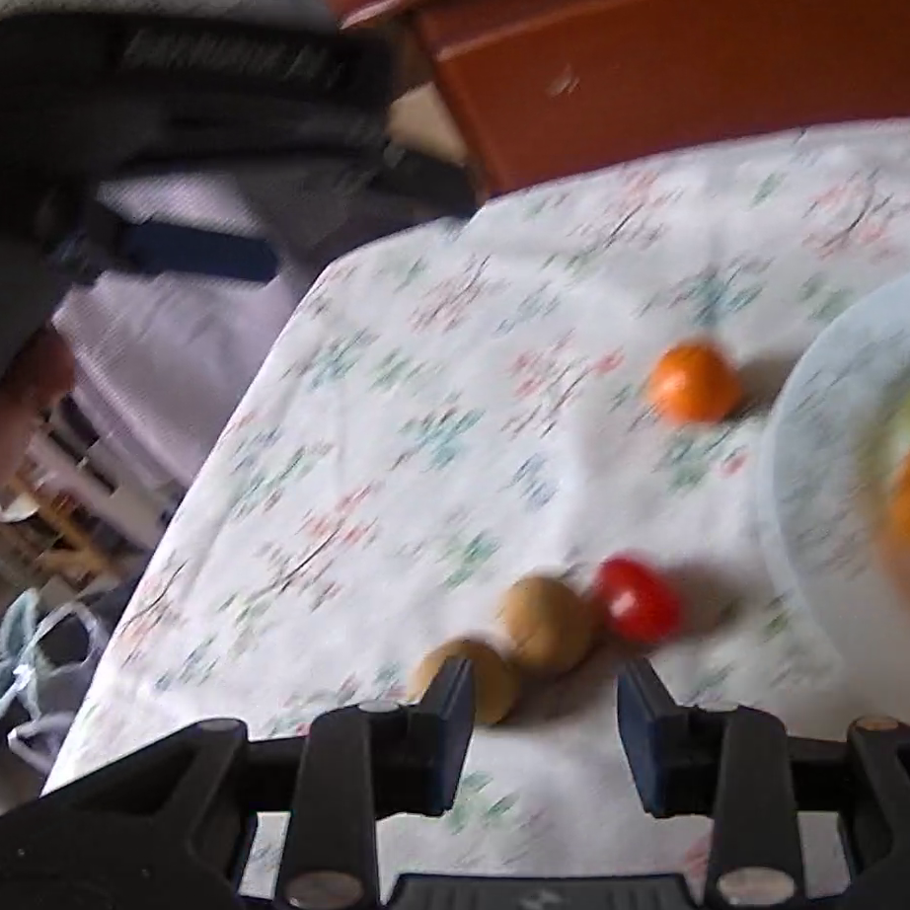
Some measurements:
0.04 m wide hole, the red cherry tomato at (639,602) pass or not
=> Yes
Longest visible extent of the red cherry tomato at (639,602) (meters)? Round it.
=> 0.03
